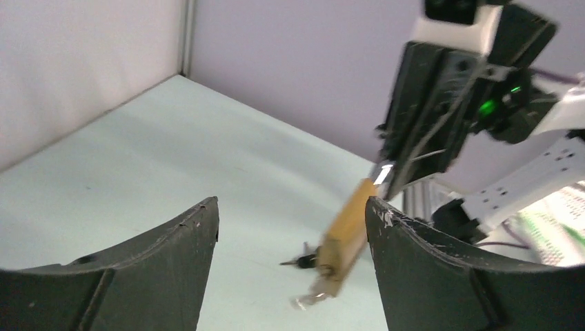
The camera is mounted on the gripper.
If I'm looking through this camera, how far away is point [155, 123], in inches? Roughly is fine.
27 inches
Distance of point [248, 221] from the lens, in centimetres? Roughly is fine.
56 centimetres
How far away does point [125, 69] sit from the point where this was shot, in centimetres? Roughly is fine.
66 centimetres
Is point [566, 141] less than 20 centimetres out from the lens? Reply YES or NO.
NO
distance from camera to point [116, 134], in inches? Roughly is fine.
24 inches
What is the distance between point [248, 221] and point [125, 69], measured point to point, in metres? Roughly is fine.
0.45 metres
